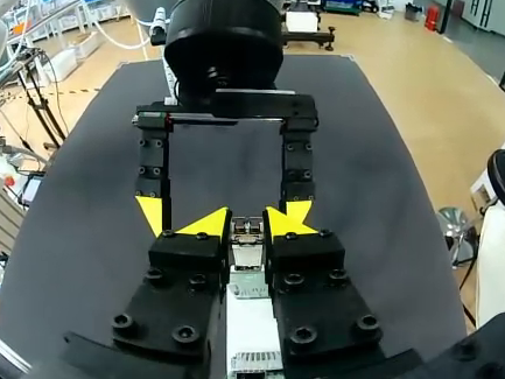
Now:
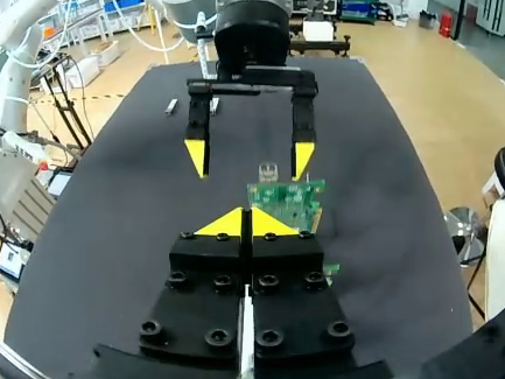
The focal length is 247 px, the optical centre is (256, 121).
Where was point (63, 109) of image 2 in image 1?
[37, 107]
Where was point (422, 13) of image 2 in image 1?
[408, 5]
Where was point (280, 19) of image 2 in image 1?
[267, 23]
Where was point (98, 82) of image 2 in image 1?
[76, 75]
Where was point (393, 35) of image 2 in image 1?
[378, 27]
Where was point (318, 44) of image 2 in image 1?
[302, 36]
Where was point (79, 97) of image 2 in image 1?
[56, 92]
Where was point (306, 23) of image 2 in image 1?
[289, 14]
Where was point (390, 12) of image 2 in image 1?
[375, 3]
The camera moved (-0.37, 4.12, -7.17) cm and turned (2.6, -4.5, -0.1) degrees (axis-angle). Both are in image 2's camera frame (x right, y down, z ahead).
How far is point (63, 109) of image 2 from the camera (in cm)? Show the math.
Match in image 1: (37, 107)
Lens distortion: too large to triangulate
Estimated depth ≈ 129.6 cm
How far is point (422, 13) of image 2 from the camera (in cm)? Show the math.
Match in image 1: (408, 5)
Lens distortion: too large to triangulate
Estimated depth ≈ 322.4 cm
